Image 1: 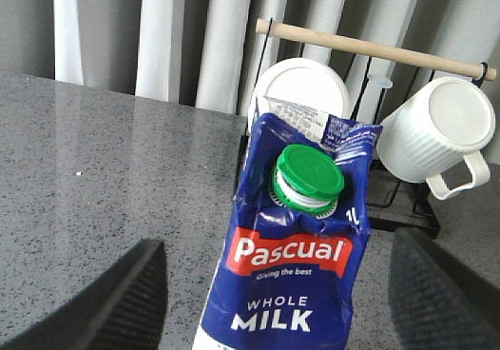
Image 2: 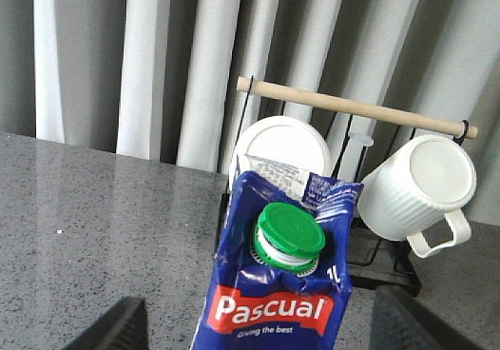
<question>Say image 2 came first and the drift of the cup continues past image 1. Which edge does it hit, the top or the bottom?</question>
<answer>the top</answer>
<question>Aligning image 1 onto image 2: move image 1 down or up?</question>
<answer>down</answer>
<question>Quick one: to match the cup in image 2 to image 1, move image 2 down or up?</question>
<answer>up</answer>
